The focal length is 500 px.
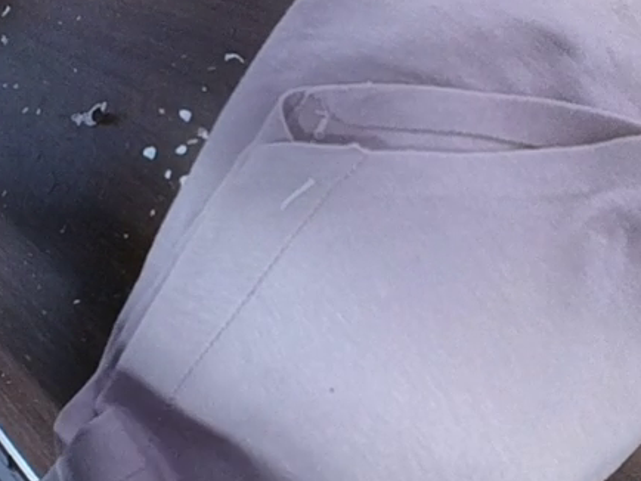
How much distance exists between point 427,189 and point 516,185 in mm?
16

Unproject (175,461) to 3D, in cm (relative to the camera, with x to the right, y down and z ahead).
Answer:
(-3.3, 5.0, 10.4)

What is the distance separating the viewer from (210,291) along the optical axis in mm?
103

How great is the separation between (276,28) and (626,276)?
0.088 metres

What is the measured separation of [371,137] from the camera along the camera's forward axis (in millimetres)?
96

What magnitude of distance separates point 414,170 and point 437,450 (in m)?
0.051

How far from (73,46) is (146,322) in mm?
94

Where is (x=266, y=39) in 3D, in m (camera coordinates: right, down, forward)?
(-0.012, -0.047, 0.111)

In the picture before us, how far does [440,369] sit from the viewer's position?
8.4 cm

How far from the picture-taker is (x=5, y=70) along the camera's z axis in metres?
0.152

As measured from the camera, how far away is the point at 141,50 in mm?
126

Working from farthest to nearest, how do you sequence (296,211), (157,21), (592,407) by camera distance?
(157,21)
(296,211)
(592,407)

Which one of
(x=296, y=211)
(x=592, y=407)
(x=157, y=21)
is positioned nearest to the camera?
(x=592, y=407)

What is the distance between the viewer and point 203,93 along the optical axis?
11.5cm

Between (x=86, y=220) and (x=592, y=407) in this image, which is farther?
(x=86, y=220)

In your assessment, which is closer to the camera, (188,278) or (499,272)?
(499,272)

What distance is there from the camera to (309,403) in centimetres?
9.2

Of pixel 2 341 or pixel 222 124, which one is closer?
pixel 222 124

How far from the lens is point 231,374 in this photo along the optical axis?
9.9cm

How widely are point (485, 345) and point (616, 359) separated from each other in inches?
0.92

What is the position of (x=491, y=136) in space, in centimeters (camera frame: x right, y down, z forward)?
(3.1, -1.9, 8.7)

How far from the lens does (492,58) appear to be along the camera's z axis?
0.090 meters

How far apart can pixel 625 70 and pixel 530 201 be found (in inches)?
1.30
